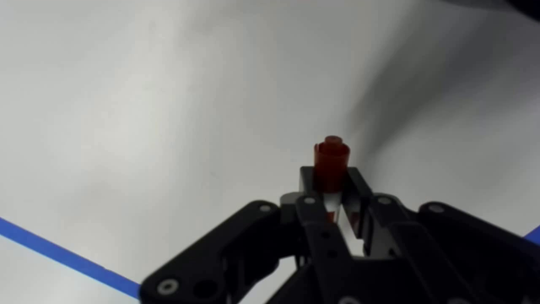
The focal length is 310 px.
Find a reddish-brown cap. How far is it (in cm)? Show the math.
Position in the image: (332, 151)
Edges: (332, 136), (332, 192)
Size in pixels = 192 - 136 = 56 px
Real size ~ 2.9 cm
Depth = focal length * real size / size in pixels = 310 * 2.9 / 56 = 16.1 cm
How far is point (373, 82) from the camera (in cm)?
20.2
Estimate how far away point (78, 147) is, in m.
0.246
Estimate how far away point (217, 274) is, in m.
0.088
